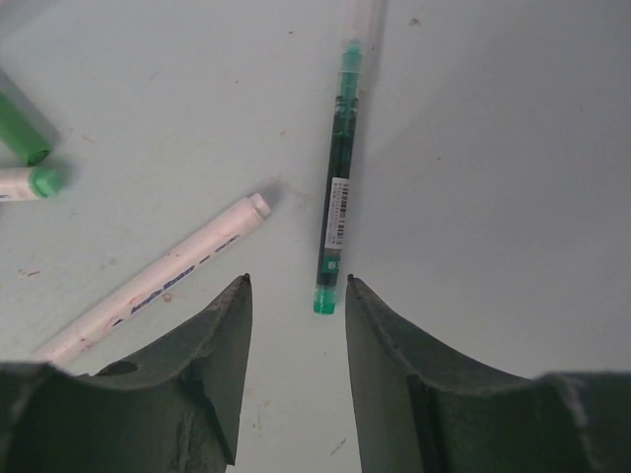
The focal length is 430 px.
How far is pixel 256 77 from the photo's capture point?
178mm

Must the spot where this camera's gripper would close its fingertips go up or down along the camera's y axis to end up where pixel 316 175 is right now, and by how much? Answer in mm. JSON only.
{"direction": "up", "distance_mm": 43}

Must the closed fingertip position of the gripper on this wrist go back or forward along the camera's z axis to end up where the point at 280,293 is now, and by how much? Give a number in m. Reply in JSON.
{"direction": "forward", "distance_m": 0.038}

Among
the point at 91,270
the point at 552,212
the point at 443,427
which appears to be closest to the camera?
the point at 443,427

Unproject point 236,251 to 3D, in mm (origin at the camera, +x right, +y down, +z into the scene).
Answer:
(-35, 7, 183)

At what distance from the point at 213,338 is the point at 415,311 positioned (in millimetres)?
127

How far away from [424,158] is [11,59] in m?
0.18

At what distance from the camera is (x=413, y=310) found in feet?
0.64

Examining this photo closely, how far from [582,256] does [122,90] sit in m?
0.22

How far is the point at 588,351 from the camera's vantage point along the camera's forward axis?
207mm

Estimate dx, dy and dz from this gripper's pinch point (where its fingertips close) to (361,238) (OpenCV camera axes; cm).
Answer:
(2.6, -1.6, 4.0)

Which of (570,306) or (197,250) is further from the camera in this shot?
(570,306)

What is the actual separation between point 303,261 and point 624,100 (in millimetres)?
166

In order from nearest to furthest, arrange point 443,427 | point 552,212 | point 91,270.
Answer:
point 443,427 → point 91,270 → point 552,212

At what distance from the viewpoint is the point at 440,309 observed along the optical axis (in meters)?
0.20

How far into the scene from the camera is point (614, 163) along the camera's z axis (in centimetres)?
20.1

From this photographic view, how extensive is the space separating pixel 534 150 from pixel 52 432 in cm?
21.0

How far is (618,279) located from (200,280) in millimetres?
196

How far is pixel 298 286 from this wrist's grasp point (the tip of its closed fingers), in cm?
3.9

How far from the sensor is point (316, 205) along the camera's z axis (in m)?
0.19

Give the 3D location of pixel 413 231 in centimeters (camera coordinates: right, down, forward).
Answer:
(4.4, -0.2, 19.2)

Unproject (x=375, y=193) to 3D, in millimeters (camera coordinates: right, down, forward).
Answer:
(26, -19, 189)

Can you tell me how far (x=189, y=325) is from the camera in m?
0.10

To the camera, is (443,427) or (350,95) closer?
(443,427)

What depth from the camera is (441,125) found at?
0.19m

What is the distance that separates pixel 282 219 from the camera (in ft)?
0.61

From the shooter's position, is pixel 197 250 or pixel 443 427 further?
pixel 197 250
